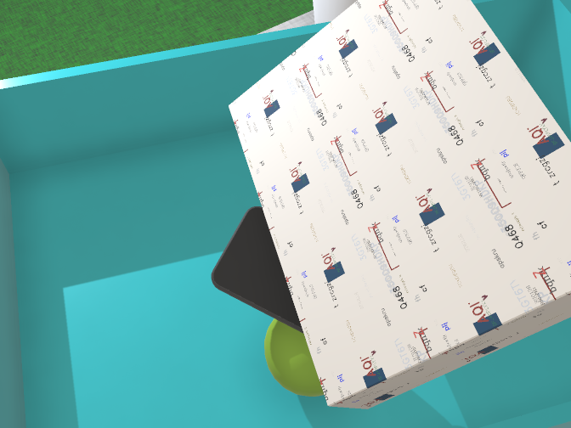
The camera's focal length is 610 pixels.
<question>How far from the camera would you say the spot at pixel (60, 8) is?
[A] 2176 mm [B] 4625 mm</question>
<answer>A</answer>
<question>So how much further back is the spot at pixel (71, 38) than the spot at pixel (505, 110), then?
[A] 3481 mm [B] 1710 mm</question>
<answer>B</answer>
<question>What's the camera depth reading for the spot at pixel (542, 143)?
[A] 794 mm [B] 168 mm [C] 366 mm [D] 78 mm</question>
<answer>C</answer>
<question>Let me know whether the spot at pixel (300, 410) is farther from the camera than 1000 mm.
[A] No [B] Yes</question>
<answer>A</answer>
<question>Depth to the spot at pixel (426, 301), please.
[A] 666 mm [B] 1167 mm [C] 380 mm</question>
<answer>C</answer>
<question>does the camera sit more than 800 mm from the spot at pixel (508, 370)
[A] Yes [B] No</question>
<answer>B</answer>
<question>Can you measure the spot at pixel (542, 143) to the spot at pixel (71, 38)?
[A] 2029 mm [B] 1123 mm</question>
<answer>A</answer>
